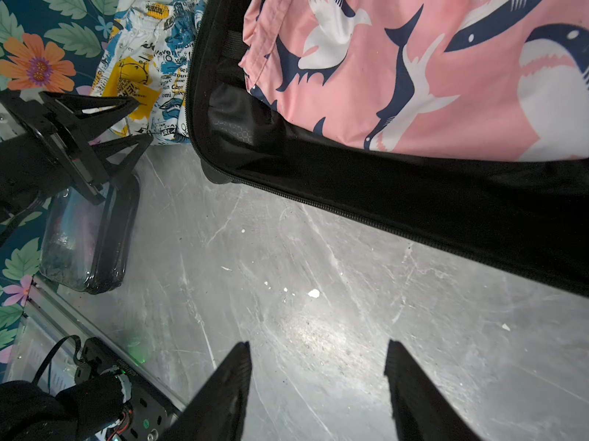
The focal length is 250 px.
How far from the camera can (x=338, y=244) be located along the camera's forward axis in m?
0.271

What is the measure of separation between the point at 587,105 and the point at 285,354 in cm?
31.5

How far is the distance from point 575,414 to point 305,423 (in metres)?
0.234

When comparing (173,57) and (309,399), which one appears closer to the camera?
(309,399)

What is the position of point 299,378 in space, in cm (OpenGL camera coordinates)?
(0.7, -16.3, -27.8)

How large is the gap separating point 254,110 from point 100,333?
42.7 cm

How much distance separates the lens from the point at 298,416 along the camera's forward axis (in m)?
0.275

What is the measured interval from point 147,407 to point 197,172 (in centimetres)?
30.4

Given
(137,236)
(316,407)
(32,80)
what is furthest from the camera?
(32,80)

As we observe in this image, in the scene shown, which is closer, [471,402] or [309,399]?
[471,402]

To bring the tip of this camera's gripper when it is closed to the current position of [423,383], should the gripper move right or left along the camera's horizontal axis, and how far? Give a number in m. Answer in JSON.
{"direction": "right", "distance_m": 0.030}

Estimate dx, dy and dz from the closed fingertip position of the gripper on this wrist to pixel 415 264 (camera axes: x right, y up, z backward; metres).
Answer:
(0.112, 0.008, -0.139)

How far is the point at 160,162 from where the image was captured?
0.412 metres

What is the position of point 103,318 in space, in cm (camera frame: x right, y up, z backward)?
(-30.8, -14.8, -43.8)

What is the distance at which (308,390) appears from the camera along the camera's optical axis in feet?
0.895

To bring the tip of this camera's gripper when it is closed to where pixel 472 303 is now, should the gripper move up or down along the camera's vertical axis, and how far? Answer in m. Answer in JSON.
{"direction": "down", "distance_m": 0.022}

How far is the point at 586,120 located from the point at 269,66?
236mm

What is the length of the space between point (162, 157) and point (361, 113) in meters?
0.332

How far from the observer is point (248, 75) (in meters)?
0.238

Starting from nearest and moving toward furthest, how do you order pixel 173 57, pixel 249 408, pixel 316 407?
pixel 316 407 < pixel 249 408 < pixel 173 57

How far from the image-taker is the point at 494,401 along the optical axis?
19.9 cm

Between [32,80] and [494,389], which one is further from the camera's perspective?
[32,80]

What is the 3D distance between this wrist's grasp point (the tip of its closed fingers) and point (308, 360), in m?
0.204

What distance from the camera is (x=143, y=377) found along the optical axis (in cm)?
38.2

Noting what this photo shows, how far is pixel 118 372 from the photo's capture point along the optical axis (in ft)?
1.260

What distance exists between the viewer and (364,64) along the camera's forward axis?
205mm

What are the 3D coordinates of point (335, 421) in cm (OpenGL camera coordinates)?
(4.4, -19.3, -25.7)
